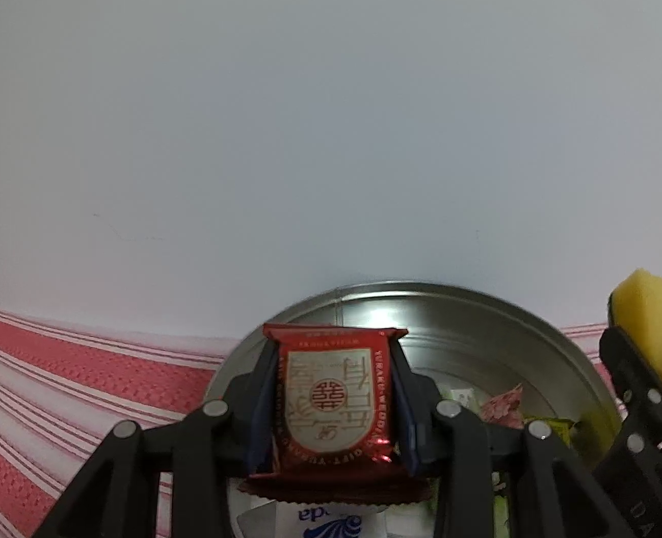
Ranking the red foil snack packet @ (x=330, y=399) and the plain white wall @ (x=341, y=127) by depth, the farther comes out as the plain white wall.
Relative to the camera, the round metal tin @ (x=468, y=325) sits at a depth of 26.6 cm.
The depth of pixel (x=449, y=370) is 26.4 cm.
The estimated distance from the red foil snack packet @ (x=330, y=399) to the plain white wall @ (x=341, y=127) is 18.2 cm.
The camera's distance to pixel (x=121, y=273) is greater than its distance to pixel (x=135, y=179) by 4.5 cm.
